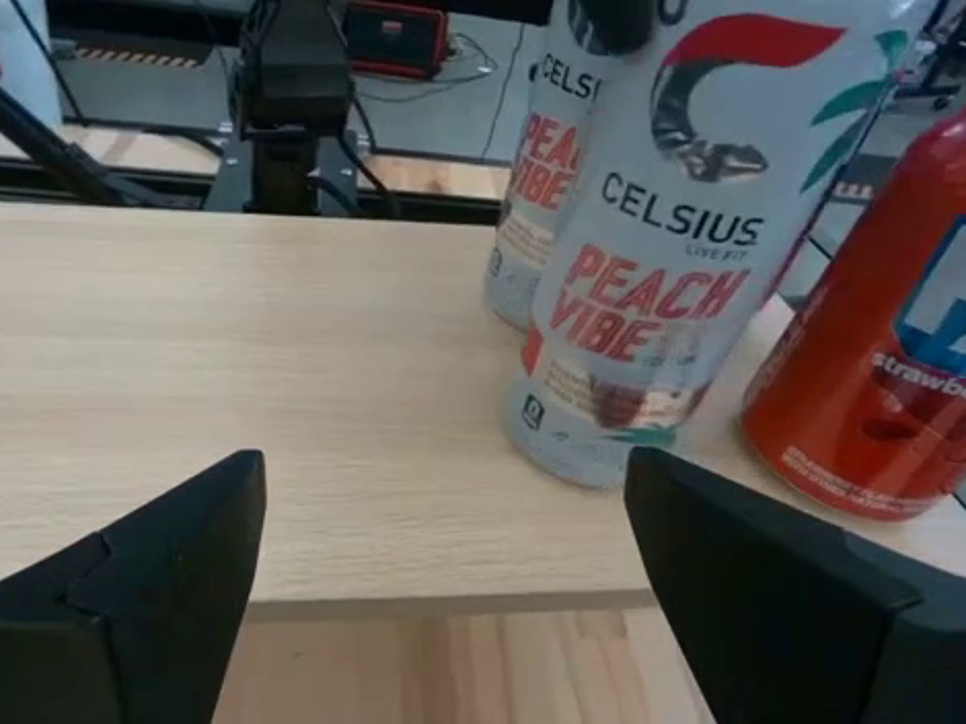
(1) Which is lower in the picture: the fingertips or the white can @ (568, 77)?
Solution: the fingertips
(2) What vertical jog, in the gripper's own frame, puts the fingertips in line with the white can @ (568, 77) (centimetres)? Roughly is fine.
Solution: up: 6 cm
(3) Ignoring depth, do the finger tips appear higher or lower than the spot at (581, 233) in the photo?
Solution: lower
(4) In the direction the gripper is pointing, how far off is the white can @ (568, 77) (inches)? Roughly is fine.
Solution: 5 in
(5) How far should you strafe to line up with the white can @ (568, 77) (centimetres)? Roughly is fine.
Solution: right: 4 cm
